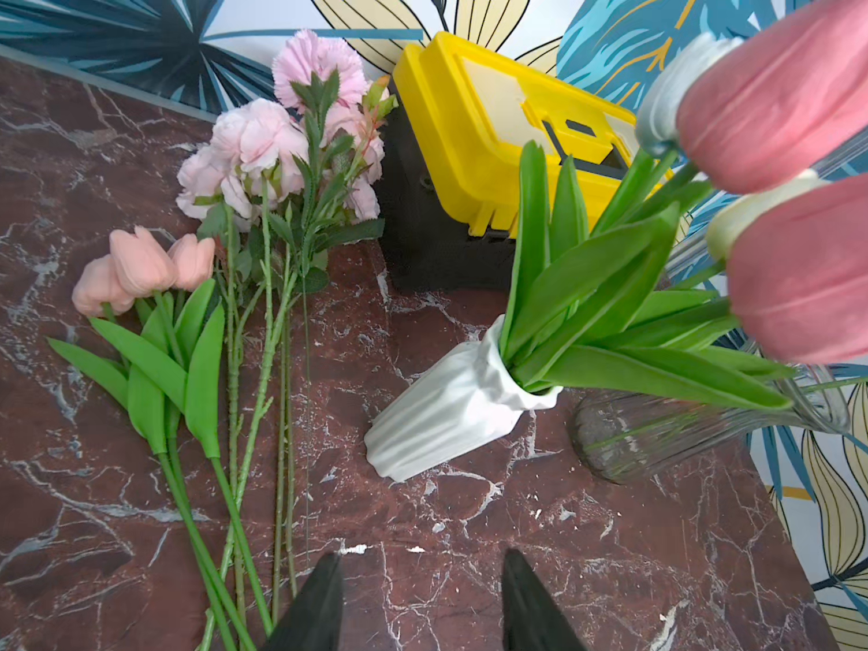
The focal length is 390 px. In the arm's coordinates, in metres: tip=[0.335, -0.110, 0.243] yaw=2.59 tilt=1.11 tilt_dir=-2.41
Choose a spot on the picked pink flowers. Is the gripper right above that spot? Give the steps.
Picked pink flowers: at (256, 144)
Spot straight below the gripper: (260, 590)
Gap right in the picture: about -0.074 m
Gap up in the picture: about 0.269 m
Picture right, in the arm's axes = (cos(yaw), sin(yaw)) = (cos(2.59), sin(2.59)) = (-0.852, 0.524)
Picture up, in the arm's axes = (-sin(yaw), cos(yaw)) = (-0.524, -0.852)
Move = gap right * picture right + gap up * picture up = -0.074 * (-0.852, 0.524) + 0.269 * (-0.524, -0.852) = (-0.078, -0.268) m
New position = tip + move = (0.335, -0.110) + (-0.078, -0.268) = (0.257, -0.378) m
Length of the move = sqrt((-0.078)^2 + (-0.268)^2) = 0.279 m
Lined up (within 0.02 m)? 0.279 >= 0.02, so no
